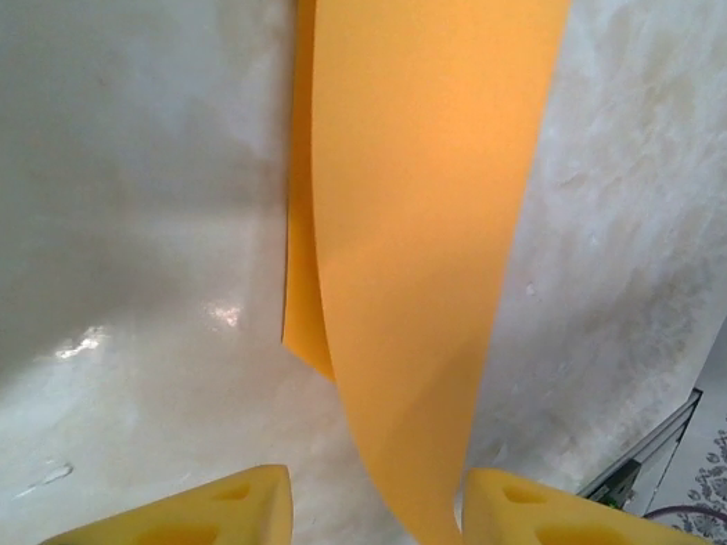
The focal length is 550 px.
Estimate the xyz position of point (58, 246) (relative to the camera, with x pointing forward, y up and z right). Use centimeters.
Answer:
(9.4, 0.4, -5.2)

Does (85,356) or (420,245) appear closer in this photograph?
(85,356)

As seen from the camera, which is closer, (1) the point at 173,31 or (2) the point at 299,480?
(1) the point at 173,31

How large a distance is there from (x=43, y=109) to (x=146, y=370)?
2.14 inches

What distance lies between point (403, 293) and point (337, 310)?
2.5 centimetres

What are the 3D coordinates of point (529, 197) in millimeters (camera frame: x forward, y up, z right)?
(198, 27, 60)

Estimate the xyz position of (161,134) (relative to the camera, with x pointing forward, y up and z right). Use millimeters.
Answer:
(100, 25, -36)

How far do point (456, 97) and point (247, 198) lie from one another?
6.5 cm

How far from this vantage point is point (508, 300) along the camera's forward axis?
217 mm

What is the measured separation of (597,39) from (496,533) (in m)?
0.178

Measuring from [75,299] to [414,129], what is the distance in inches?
3.39

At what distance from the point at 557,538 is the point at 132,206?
8.8cm

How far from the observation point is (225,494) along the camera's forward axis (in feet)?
0.261

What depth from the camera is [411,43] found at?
0.128 metres

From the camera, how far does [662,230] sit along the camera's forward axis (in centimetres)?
31.7

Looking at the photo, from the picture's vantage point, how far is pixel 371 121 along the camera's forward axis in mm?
127

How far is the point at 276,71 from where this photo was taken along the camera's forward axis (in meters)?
0.111

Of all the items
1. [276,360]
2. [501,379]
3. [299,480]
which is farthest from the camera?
[501,379]

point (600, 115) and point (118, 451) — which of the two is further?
point (600, 115)

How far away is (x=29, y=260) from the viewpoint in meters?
0.092

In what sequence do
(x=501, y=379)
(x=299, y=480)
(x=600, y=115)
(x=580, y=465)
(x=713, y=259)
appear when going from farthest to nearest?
(x=713, y=259) > (x=580, y=465) > (x=501, y=379) > (x=600, y=115) > (x=299, y=480)

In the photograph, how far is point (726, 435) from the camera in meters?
0.649

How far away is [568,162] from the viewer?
0.209m
